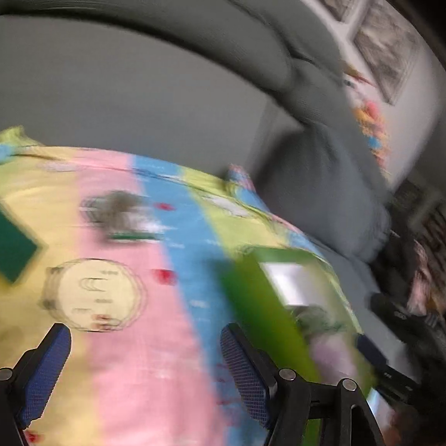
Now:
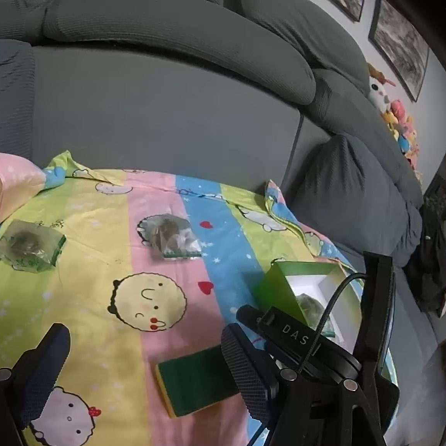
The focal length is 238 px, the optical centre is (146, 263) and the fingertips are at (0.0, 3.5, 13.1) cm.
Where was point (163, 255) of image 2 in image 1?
[113, 237]
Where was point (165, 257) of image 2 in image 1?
[114, 238]
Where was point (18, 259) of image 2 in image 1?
out of view
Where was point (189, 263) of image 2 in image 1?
[143, 247]
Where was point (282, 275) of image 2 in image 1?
[256, 264]
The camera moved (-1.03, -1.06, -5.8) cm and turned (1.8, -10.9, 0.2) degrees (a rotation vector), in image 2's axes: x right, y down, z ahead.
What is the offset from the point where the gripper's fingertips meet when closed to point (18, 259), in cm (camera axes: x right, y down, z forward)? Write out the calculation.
In image 1: out of view, so can't triangulate
Depth by eye ~ 28.5 cm
Right of the camera ~ -17.1 cm
Down from the camera ~ -0.5 cm
Offset = (right, down, depth) - fingertips = (-17.1, -0.5, 28.5) - (0.0, 3.5, 13.1) = (-17.1, -4.0, 15.4) cm
Would the fingertips close on that exact spot? no
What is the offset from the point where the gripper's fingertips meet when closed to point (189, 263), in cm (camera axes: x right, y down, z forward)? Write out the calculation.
In image 1: (143, 247)
Lens distortion: small
Corrected for the turn = (143, 247) rotated by (-1.8, 10.9, -0.2) degrees = (189, 254)
Disparity in y = 254 - 263 = -9 px, too small to triangulate
Depth by eye ~ 37.7 cm
Right of the camera = (x - centre x) * depth / focal length = (189 - 146) * 37.7 / 238 = 6.8 cm
Down from the camera = (y - centre y) * depth / focal length = (263 - 263) * 37.7 / 238 = 0.0 cm
Offset = (right, down, depth) - fingertips = (6.8, 0.0, 37.7) - (0.0, 3.5, 13.1) = (6.8, -3.5, 24.6) cm
Would the fingertips close on that exact spot? no
